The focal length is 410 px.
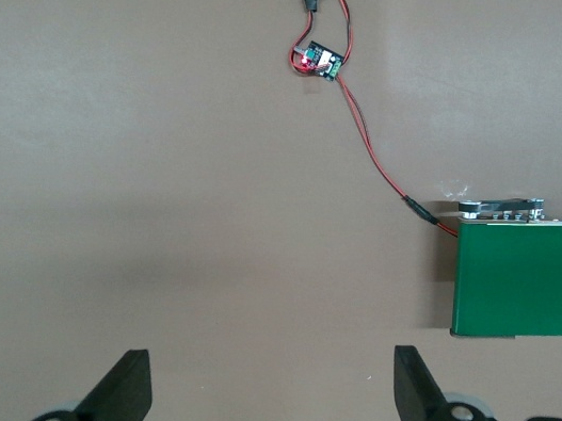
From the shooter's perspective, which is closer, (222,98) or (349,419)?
(222,98)

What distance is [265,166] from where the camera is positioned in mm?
569

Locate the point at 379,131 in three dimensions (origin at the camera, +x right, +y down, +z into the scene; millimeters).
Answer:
(134, -108, 555)

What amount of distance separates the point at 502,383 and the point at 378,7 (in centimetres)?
57.2

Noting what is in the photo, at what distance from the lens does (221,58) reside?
547 millimetres

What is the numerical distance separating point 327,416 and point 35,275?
47.7 centimetres

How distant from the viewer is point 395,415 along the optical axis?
0.625 m

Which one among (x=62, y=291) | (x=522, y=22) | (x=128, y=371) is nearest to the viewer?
(x=128, y=371)

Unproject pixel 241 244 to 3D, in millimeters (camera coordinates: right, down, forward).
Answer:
(-55, 48, 590)

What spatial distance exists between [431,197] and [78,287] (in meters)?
0.519

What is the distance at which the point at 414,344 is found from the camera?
0.607m

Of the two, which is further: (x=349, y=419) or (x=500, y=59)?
(x=349, y=419)

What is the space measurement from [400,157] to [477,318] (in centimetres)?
23.3

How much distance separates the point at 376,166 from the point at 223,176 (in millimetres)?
212

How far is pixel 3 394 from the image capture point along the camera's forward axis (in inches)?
25.19

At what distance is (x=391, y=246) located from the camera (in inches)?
22.90

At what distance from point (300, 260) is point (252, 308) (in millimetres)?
100

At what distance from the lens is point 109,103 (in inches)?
22.14

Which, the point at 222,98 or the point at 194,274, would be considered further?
the point at 194,274

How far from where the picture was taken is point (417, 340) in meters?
0.604

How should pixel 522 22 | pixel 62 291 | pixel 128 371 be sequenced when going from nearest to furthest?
pixel 128 371, pixel 522 22, pixel 62 291

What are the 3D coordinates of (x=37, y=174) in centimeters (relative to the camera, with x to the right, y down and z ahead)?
(-33.5, -5.0, 58.2)

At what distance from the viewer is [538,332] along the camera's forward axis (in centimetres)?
52.0
